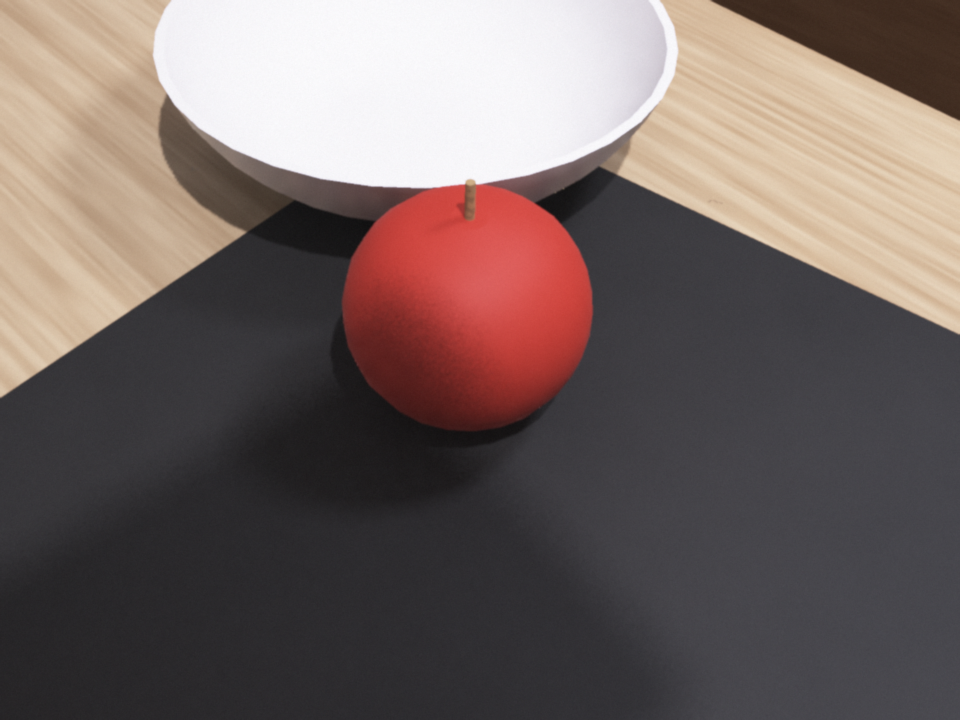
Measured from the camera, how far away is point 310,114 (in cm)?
38.6

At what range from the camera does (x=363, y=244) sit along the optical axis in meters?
0.276

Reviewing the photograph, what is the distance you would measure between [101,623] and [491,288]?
0.373 feet

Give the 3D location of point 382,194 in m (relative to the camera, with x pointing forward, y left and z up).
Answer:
(0.303, 0.026, 0.043)

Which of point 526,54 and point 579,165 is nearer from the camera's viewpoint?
point 579,165

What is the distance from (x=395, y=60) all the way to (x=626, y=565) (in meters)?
0.218

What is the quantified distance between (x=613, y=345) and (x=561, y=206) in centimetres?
6.2

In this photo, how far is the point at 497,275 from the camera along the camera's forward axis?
25.9 centimetres

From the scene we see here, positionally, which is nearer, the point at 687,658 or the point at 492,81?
the point at 687,658

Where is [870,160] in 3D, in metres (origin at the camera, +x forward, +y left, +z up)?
(0.384, -0.130, 0.066)

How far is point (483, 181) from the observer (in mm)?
301

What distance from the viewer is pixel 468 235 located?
26.3cm

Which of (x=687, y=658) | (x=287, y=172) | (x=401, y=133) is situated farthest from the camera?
(x=401, y=133)

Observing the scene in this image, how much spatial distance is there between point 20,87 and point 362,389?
0.191 m

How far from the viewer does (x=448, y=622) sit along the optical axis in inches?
10.13

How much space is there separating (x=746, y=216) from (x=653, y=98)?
5.5 centimetres

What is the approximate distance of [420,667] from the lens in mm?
249

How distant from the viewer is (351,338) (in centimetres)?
27.7

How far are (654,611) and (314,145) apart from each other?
0.636 feet

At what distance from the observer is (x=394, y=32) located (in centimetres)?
41.2

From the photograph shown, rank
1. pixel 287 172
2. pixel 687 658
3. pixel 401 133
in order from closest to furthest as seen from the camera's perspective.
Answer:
pixel 687 658, pixel 287 172, pixel 401 133

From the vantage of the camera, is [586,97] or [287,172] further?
[586,97]

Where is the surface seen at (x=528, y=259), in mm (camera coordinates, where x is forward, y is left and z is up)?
(263, -11, 23)
